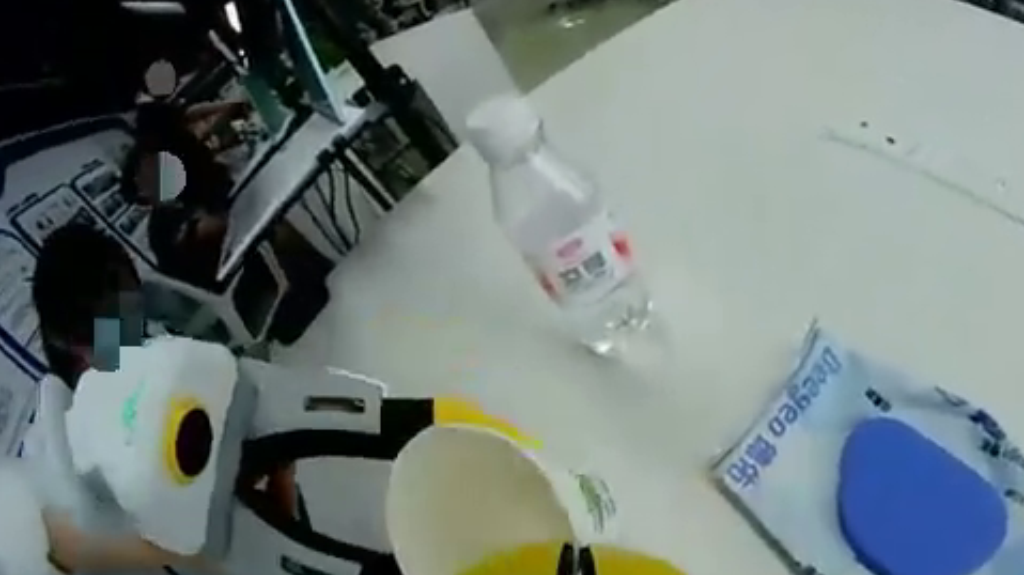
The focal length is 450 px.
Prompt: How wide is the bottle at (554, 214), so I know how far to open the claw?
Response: Roughly 49 millimetres.

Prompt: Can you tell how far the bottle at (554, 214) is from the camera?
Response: Roughly 209 millimetres.

